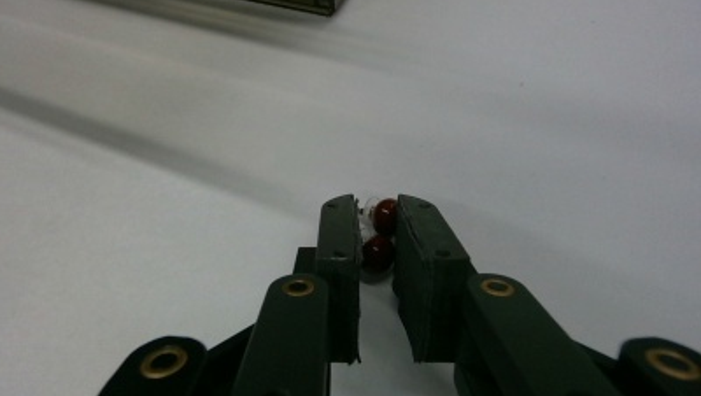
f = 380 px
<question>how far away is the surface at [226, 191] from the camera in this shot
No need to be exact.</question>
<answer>In this image, the depth of the surface at [226, 191] is roughly 0.13 m.</answer>
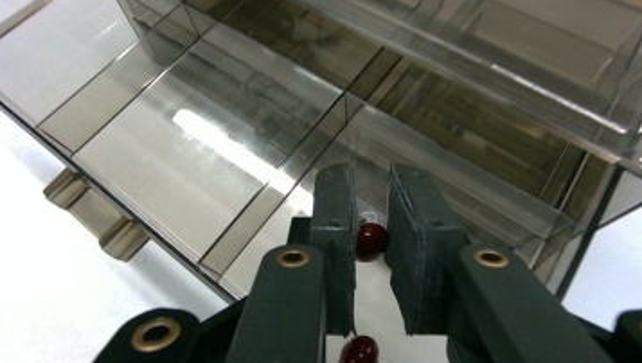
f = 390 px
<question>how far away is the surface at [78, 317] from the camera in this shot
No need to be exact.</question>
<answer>In this image, the depth of the surface at [78, 317] is roughly 0.18 m.</answer>
